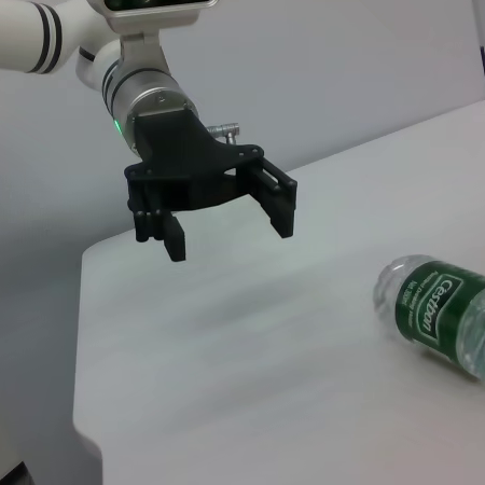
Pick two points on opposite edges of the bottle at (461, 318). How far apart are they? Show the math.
Actual size ~ 5.8 cm
Edge pixels: (447, 359), (477, 272)
Apparent size = sqrt((477 - 447)**2 + (359 - 272)**2) = 92 px
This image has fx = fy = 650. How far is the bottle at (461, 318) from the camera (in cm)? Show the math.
Distance = focal length * actual size / apparent size = 650 * 5.8 / 92 = 41.0 cm
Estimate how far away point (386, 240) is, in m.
0.626
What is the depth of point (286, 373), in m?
0.487
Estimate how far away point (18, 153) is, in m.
0.849
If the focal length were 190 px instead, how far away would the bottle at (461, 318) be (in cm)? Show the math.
Distance = focal length * actual size / apparent size = 190 * 5.8 / 92 = 12.0 cm
